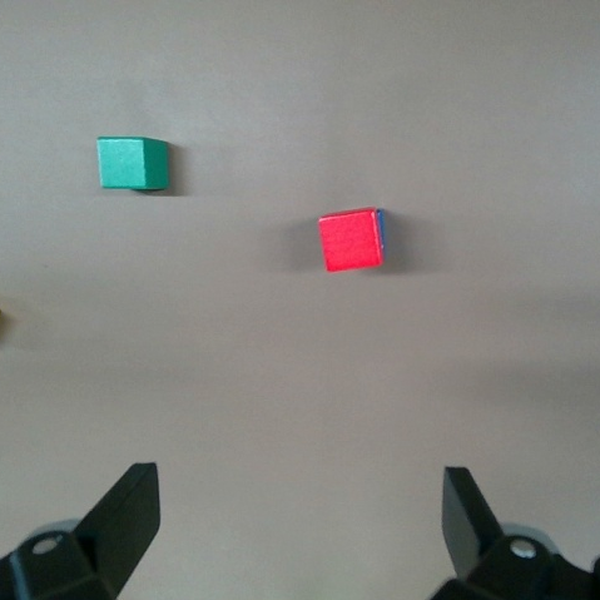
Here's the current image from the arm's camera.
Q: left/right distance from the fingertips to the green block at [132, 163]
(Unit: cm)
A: Left by 18.8 centimetres.
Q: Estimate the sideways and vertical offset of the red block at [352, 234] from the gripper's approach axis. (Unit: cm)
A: Right by 2.7 centimetres / up by 8.8 centimetres.
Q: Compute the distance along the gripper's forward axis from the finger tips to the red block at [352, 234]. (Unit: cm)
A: 28.9 centimetres.
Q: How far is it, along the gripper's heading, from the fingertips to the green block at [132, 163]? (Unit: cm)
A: 33.2 centimetres.
